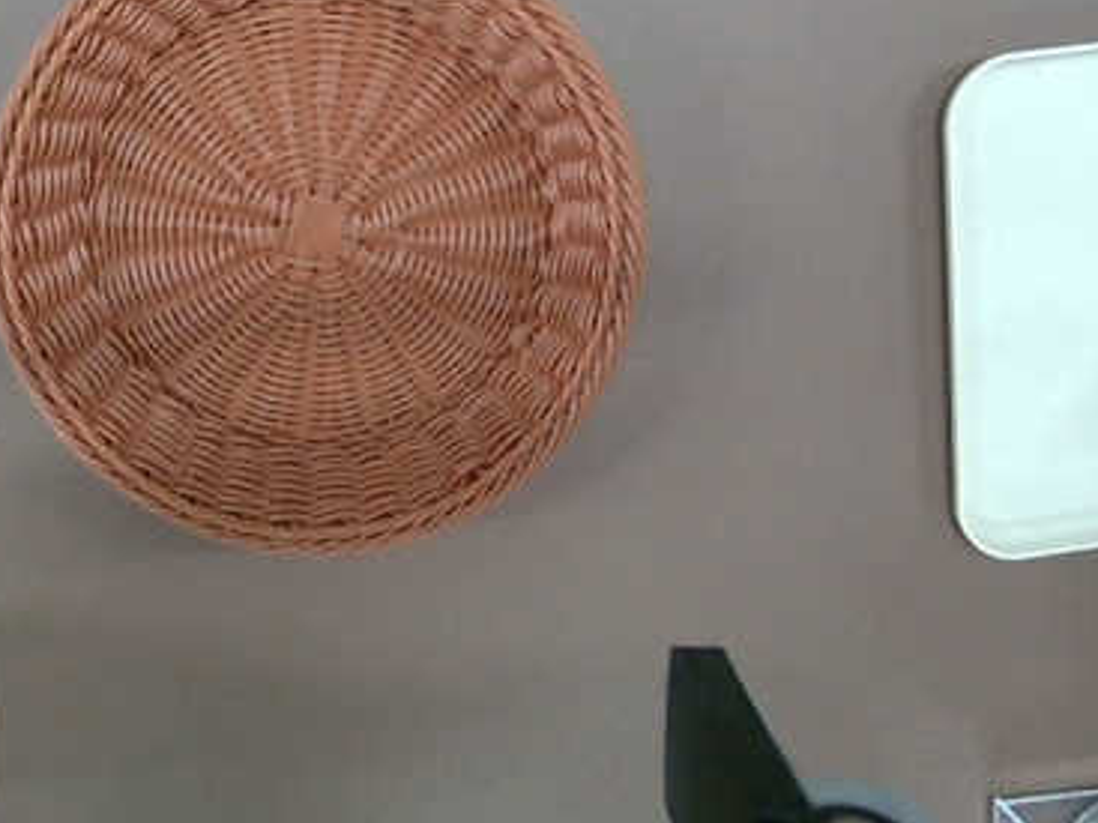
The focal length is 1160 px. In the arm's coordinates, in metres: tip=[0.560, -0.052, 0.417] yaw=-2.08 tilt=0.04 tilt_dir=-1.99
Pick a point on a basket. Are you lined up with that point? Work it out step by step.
Basket: pixel (315, 231)
Spot straight below the gripper: (357, 264)
Gap right in the picture ~ -0.020 m
Gap up in the picture ~ 0.016 m
Picture right, in the arm's axes = (cos(yaw), sin(yaw)) = (cos(-2.08), sin(-2.08)) = (-0.487, -0.873)
Picture up, in the arm's axes = (-sin(yaw), cos(yaw)) = (0.873, -0.487)
Move = gap right * picture right + gap up * picture up = -0.020 * (-0.487, -0.873) + 0.016 * (0.873, -0.487) = (0.024, 0.010) m
Target = tip + move = (0.560, -0.052) + (0.024, 0.010) = (0.584, -0.042) m
Distance to move = sqrt(0.024**2 + 0.010**2) = 0.026 m
Lined up (within 0.02 m)? 0.026 >= 0.02, so no
